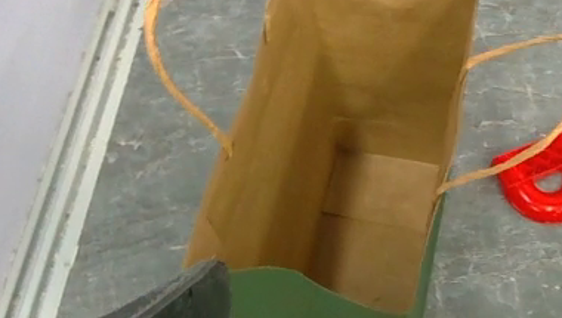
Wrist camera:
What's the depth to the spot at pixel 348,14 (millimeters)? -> About 431 mm.
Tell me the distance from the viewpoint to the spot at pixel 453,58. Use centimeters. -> About 43.8 cm.
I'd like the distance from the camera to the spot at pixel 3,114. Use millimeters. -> About 651 mm.
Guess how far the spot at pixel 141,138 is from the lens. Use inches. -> About 26.2 in.
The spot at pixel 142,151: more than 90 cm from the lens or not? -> No.
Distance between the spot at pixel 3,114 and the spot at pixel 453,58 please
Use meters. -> About 0.425 m.
